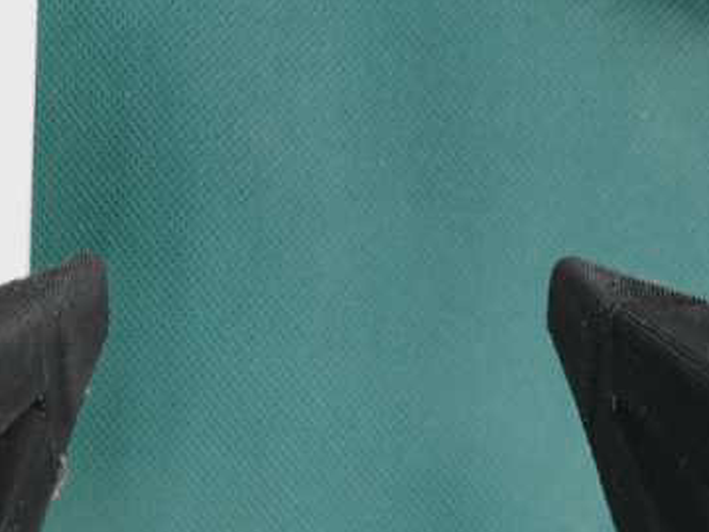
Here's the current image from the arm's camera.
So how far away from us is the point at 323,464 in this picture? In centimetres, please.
23.5 centimetres

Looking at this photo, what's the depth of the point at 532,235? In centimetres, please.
23.8 centimetres

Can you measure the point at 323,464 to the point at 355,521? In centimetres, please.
1.2 centimetres

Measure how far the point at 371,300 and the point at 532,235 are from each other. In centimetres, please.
3.3 centimetres

